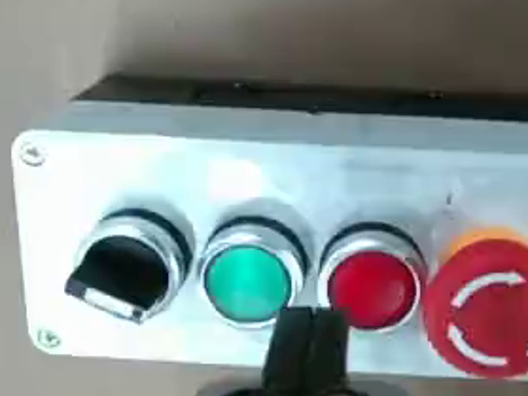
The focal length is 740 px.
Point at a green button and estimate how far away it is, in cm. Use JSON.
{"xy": [245, 279], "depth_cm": 19.6}
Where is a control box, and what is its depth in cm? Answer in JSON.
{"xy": [186, 211], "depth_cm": 20.4}
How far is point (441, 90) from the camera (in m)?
0.260
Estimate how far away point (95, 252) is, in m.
0.195
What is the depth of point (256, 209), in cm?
20.3
